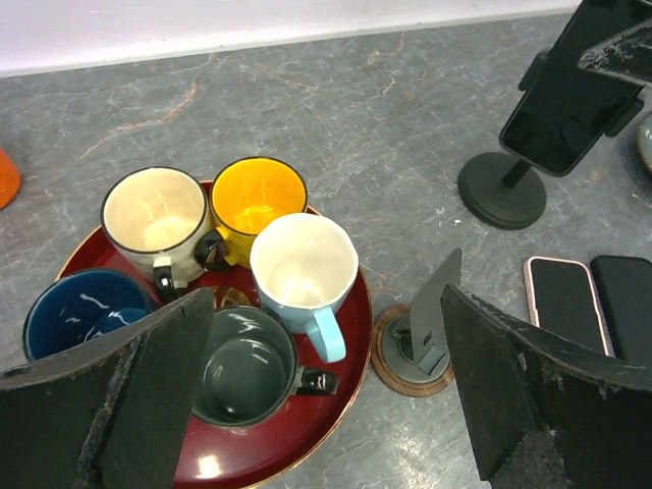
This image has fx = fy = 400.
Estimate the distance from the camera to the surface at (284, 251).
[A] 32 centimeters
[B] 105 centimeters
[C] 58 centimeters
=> A
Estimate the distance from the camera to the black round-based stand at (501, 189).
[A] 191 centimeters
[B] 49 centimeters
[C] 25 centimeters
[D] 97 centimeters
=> B
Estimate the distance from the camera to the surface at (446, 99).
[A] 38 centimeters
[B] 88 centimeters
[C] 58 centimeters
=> C
